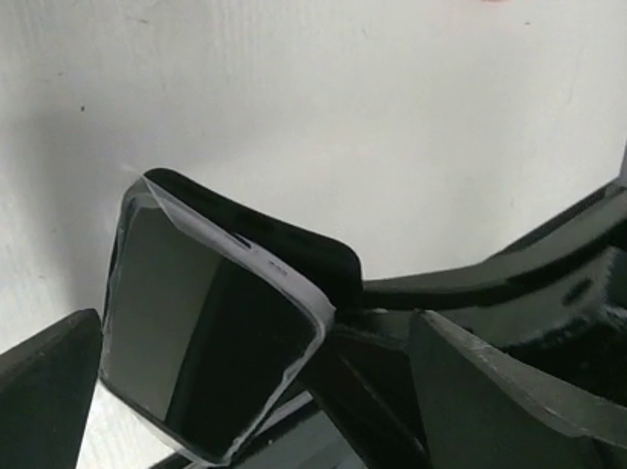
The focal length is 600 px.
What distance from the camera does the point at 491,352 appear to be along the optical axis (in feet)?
0.373

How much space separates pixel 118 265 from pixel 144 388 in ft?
0.162

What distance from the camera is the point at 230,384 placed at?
18.9 centimetres

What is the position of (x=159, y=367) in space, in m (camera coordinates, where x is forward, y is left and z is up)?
(0.199, 0.052, -0.045)

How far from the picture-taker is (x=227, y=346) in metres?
0.182

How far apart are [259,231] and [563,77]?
0.400 metres

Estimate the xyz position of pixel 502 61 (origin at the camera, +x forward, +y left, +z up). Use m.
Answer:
(0.423, -0.128, 0.117)

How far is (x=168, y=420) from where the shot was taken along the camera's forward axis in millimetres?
211

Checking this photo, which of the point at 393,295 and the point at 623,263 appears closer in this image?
the point at 623,263

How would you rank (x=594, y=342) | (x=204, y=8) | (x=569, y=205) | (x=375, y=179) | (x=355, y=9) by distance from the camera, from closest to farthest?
(x=594, y=342), (x=204, y=8), (x=355, y=9), (x=375, y=179), (x=569, y=205)

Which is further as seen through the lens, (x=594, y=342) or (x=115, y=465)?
(x=115, y=465)

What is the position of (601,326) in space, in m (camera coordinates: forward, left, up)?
(0.125, -0.058, -0.019)

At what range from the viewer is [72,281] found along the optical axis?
0.820 feet

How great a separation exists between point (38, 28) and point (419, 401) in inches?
7.09

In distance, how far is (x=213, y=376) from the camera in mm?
190

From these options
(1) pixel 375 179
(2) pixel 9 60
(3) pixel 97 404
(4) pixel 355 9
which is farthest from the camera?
(1) pixel 375 179

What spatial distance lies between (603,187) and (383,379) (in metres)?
0.522

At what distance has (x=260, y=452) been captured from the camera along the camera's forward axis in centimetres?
37.6

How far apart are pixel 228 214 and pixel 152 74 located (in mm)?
104

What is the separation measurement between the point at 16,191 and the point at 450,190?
0.297 meters

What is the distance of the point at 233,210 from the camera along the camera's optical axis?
0.173 metres

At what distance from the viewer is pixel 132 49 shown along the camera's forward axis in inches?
9.29

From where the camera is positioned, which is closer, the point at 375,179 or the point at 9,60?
the point at 9,60
